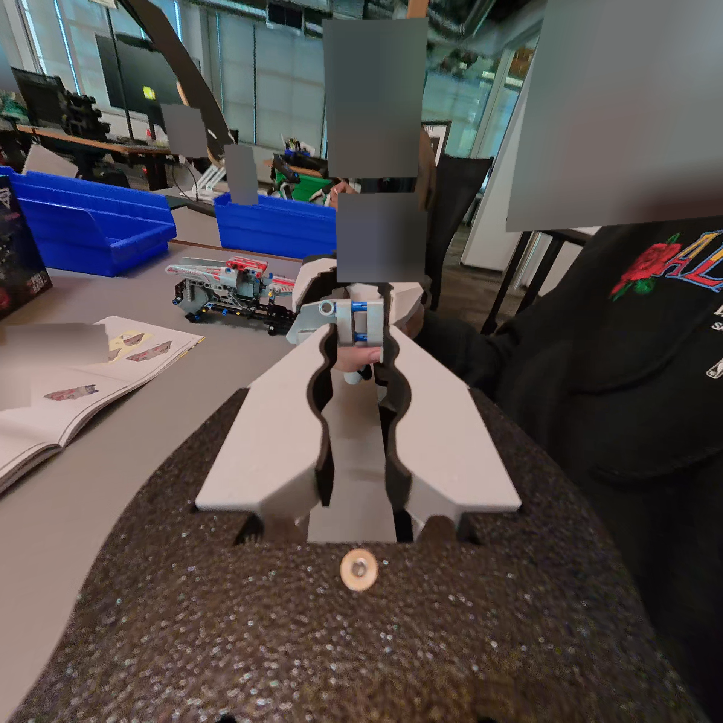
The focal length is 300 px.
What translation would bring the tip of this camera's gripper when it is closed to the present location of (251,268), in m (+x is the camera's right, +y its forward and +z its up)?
(-0.142, 0.239, 0.105)

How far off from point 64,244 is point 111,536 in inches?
23.86

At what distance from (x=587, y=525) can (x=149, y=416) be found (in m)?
0.33

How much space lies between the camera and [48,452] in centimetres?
23.0

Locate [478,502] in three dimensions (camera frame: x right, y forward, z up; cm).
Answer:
(2.5, 6.4, -3.0)

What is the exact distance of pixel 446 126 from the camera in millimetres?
1604

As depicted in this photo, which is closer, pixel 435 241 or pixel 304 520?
pixel 304 520

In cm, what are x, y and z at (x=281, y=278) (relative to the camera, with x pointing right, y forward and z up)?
(-11.4, 43.3, 11.8)

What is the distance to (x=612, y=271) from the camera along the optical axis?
0.864 feet

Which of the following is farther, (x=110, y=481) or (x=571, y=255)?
(x=571, y=255)

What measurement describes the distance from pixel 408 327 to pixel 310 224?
49.5 centimetres

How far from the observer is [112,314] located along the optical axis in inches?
16.10

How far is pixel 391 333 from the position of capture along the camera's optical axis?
125 millimetres

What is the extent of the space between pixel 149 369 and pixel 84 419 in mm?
86

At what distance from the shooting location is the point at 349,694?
0.04m

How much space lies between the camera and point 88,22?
422.5cm

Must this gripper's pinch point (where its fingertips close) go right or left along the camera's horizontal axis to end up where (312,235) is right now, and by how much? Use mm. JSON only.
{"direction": "left", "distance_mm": 116}

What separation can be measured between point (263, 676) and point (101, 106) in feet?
23.50

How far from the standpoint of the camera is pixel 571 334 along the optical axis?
276mm

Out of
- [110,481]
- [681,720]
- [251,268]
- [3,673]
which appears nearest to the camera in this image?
[681,720]

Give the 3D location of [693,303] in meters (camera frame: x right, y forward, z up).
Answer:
(0.218, 0.199, 0.038)

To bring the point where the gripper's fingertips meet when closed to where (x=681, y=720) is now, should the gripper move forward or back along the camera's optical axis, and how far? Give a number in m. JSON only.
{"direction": "back", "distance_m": 0.114}

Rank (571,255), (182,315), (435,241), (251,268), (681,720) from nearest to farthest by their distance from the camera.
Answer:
(681,720)
(251,268)
(182,315)
(435,241)
(571,255)

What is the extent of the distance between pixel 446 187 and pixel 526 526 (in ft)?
5.12

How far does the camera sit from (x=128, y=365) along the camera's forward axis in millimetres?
333

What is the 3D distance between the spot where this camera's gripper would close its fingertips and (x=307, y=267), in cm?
7.9

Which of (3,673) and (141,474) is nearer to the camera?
(3,673)
